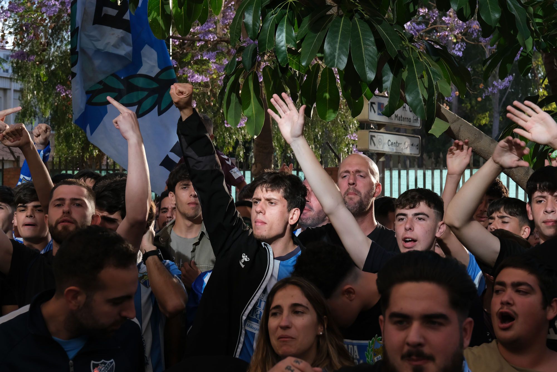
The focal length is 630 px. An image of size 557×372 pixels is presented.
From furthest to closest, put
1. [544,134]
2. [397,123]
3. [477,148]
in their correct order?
[397,123] > [477,148] > [544,134]

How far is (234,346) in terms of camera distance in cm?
318

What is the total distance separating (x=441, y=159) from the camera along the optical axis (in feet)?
32.6

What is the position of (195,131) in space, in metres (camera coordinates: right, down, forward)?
(-0.46, -0.30, 3.48)

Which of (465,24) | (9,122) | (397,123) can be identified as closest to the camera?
(397,123)

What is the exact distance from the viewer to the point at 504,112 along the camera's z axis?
102ft

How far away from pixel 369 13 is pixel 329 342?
4.86 ft

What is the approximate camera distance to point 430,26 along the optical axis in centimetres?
954

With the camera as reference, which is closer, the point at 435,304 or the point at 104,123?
the point at 435,304

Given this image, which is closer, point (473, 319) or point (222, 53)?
point (473, 319)

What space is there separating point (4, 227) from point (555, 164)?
392 centimetres

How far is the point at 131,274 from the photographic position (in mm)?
2498

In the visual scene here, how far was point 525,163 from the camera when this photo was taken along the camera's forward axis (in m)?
3.21

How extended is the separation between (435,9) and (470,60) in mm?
14947

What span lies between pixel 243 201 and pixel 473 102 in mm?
28197

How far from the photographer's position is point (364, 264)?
3215 millimetres

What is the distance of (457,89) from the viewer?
11.5 feet

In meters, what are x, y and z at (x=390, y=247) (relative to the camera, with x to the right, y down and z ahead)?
(0.74, 0.40, 4.19)

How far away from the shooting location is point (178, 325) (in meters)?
3.52

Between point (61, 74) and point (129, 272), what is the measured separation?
1172 centimetres

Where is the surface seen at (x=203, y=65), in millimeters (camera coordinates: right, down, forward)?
(-1429, -2295, 12039)

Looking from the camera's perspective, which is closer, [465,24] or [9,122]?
[465,24]

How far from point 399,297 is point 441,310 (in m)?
0.14
